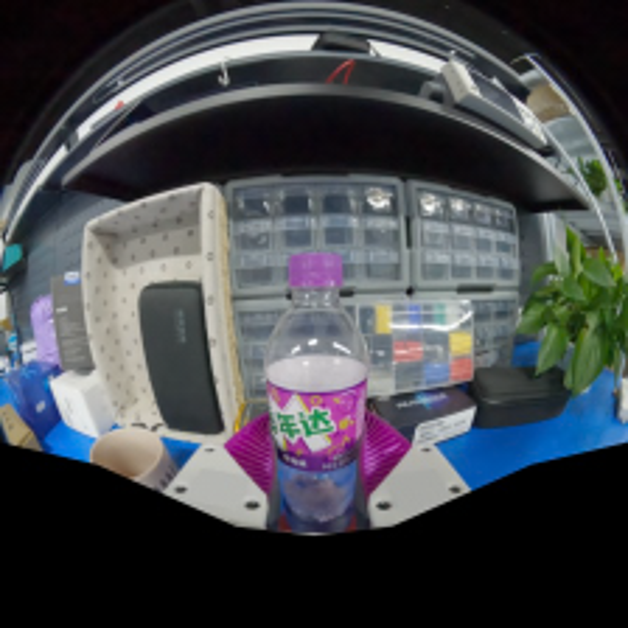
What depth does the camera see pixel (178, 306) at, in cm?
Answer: approx. 25.8 centimeters
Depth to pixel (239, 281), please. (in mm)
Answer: approx. 353 millimeters
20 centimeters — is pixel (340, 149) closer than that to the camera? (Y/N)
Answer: N
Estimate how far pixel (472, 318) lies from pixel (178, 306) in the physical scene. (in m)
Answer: approx. 0.425 meters
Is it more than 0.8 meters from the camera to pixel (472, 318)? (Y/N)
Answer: N
